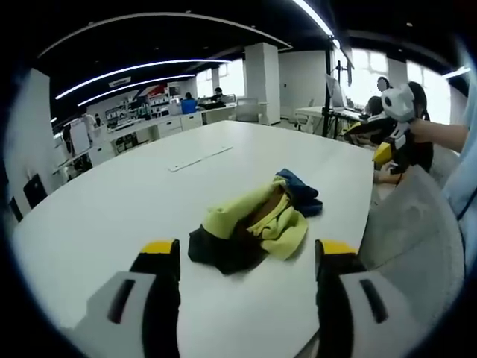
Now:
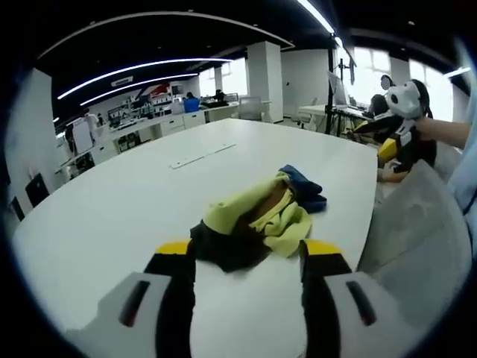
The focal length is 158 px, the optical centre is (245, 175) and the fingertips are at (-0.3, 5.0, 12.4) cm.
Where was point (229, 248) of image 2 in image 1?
[228, 252]
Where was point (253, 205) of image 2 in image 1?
[251, 210]
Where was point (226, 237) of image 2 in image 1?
[225, 241]
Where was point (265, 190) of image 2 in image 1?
[263, 195]
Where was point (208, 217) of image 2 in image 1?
[207, 222]
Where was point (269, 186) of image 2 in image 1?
[266, 191]
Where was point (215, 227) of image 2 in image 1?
[214, 232]
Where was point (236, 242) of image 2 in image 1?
[234, 246]
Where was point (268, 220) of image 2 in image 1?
[265, 224]
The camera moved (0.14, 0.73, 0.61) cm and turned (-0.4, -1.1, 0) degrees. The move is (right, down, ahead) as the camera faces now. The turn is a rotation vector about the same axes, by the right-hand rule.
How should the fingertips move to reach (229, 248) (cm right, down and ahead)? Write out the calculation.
Same point in image 1: (228, 252)
Lens distortion: small
Corrected for the turn = (228, 252) rotated by (0.4, 1.1, 0) degrees = (231, 250)
Shift in x = 231 - 229 = 2 px, too small to triangulate
Estimated depth ~ 20.7 cm
Right of the camera ~ -2.2 cm
Down from the camera ~ 10.5 cm
From the fingertips = (right, down, depth) - fingertips = (-2.2, 10.5, 20.7) - (-0.3, 5.0, 12.4) = (-1.9, 5.5, 8.3) cm
Between the fingers? no
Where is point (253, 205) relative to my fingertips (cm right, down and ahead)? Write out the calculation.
Same point in image 1: (251, 210)
Lens distortion: small
Corrected for the turn = (251, 210) rotated by (0.4, 1.1, 0) degrees = (254, 209)
Shift in y = 209 - 205 = 4 px, too small to triangulate
Estimated depth ~ 25.0 cm
Right of the camera ~ 1.3 cm
Down from the camera ~ 4.9 cm
From the fingertips = (right, down, depth) - fingertips = (1.3, 4.9, 25.0) - (-0.3, 5.0, 12.4) = (1.6, -0.1, 12.6) cm
Between the fingers? no
